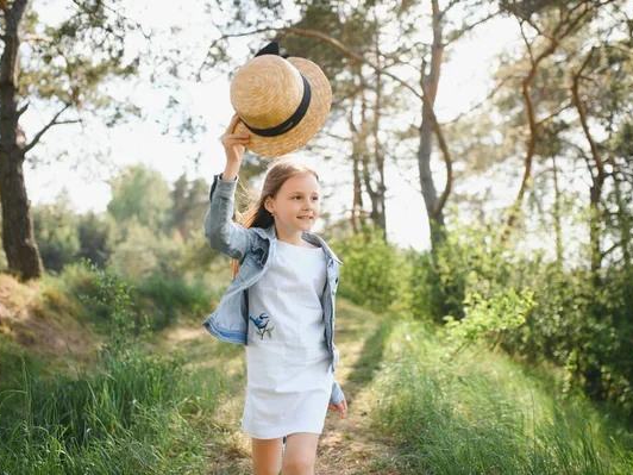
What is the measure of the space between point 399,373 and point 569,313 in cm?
291

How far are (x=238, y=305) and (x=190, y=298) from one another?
8.74 m

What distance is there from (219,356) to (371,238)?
8.71 m

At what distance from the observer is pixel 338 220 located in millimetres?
18074

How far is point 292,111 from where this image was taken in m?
2.82

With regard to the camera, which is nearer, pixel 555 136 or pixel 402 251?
pixel 555 136

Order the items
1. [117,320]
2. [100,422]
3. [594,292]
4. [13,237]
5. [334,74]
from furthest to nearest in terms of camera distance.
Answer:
1. [334,74]
2. [13,237]
3. [594,292]
4. [117,320]
5. [100,422]

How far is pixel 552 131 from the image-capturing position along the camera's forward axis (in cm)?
1145

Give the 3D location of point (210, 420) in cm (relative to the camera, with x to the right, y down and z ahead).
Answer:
(-81, 139, 442)

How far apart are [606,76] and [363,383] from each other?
7607mm

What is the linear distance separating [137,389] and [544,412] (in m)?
3.03

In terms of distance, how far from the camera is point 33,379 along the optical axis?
4087 mm

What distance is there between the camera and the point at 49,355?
22.2ft

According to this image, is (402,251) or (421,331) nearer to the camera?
(421,331)

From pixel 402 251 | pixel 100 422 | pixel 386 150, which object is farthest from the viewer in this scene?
pixel 386 150

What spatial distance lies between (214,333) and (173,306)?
839 cm

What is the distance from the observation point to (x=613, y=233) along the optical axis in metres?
6.86

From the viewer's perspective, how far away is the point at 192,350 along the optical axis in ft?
27.8

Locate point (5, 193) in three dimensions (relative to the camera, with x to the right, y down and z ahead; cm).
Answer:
(-430, -61, 806)

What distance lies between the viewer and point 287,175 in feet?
9.38

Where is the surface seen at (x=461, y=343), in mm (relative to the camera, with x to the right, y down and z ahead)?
(1515, 1109, 6073)

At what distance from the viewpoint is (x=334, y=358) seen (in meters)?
2.85

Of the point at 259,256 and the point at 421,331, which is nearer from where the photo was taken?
the point at 259,256
